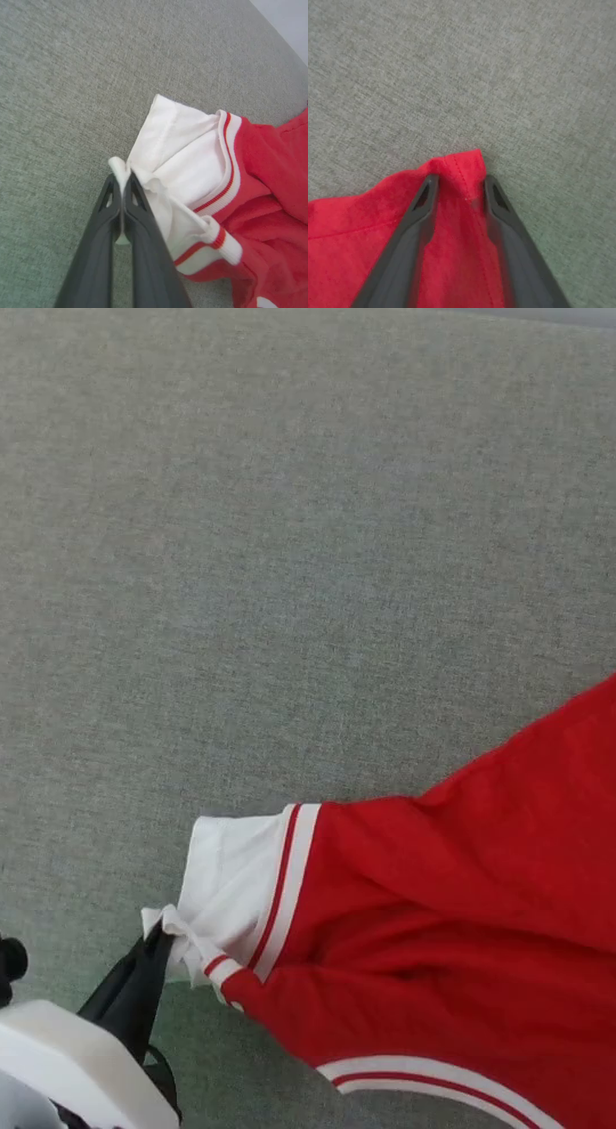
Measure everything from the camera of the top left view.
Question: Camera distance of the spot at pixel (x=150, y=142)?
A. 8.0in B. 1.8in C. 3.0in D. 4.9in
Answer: D.

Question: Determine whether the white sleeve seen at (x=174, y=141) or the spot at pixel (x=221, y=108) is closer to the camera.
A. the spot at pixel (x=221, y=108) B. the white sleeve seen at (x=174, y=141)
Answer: B.

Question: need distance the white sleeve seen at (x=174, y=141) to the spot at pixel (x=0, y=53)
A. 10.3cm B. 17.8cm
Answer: A.

